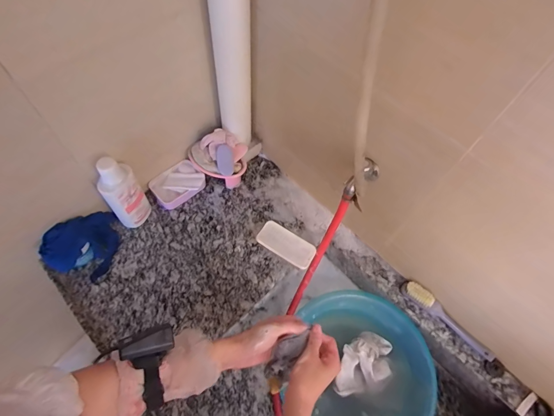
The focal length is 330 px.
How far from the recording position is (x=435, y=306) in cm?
73.5

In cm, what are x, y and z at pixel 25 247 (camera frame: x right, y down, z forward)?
(-52.7, 8.2, 68.5)

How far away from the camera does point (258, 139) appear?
0.91 meters

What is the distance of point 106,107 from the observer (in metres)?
0.61

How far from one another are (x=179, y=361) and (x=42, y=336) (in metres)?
0.65

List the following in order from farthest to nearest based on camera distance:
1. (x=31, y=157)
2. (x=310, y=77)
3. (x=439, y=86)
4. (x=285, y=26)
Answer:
(x=310, y=77) → (x=285, y=26) → (x=31, y=157) → (x=439, y=86)

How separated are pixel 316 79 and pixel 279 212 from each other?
0.34 m

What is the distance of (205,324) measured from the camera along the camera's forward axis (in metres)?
0.71

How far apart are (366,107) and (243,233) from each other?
1.586 ft

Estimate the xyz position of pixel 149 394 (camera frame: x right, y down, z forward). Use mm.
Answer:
(-175, 256, 449)

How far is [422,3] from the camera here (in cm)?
39.2

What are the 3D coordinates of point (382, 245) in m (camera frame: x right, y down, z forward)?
(0.250, 0.088, 0.770)

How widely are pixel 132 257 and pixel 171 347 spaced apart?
37.4 centimetres

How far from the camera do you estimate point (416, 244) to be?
705 mm

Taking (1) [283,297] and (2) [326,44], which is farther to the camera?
(1) [283,297]

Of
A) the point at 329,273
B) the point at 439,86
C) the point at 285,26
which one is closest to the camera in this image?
the point at 439,86

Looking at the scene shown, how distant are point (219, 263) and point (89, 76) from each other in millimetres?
458

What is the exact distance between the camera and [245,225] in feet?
2.74

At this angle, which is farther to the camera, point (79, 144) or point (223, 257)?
point (223, 257)

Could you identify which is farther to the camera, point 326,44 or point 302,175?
point 302,175

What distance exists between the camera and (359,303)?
2.686ft

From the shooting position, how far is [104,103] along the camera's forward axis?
59.9 cm

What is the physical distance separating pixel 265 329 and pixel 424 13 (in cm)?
48.8
